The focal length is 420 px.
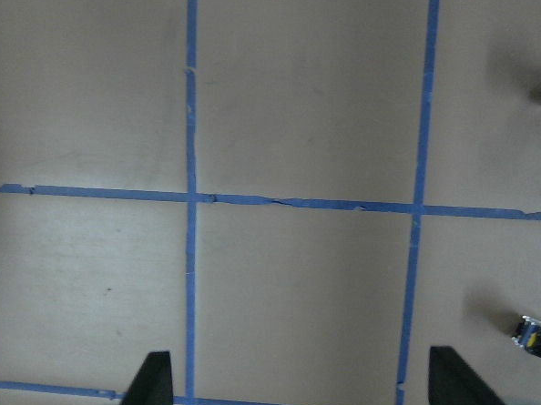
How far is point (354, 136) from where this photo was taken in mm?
436

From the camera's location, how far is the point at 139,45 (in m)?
0.43

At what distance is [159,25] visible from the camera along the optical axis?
430 mm

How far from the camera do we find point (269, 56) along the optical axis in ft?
1.41

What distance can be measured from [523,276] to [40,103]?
54.4cm

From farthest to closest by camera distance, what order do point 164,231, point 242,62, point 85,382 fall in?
point 85,382, point 164,231, point 242,62

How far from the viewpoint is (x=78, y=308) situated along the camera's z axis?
484 millimetres

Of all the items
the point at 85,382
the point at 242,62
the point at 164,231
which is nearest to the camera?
the point at 242,62

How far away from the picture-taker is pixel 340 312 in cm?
46.5

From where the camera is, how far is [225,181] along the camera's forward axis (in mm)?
451

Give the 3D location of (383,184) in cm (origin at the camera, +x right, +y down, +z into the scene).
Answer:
(11.8, -1.9, 44.1)

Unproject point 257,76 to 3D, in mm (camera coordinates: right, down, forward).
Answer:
(-13, -128, 433)

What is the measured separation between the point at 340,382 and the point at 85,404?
0.998 feet

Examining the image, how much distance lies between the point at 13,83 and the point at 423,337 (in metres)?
0.52

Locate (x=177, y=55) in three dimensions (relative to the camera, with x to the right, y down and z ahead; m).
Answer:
(-0.096, -0.150, 0.434)

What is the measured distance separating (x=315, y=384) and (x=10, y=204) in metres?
0.40

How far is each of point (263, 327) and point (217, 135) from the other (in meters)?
0.22

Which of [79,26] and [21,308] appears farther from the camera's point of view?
[21,308]

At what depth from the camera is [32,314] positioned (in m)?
0.49

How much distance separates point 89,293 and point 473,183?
17.07 inches

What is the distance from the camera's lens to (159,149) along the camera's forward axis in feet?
1.48

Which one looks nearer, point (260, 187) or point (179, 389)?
point (260, 187)

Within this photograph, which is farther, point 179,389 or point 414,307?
point 179,389
